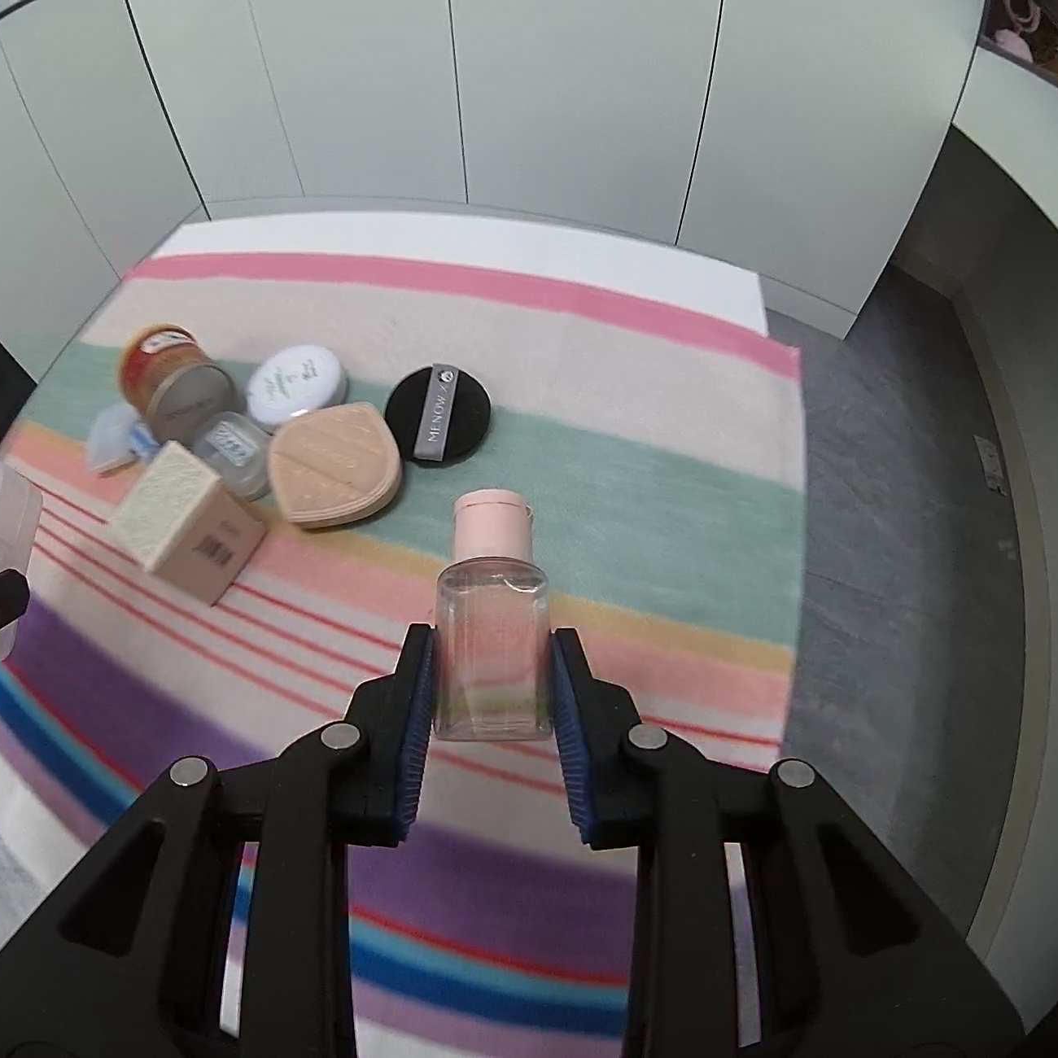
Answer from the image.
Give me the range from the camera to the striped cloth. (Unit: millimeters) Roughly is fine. 246
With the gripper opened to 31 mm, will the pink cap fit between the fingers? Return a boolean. true
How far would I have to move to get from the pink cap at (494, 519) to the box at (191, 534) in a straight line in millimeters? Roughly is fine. 137
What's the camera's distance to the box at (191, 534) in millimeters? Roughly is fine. 182
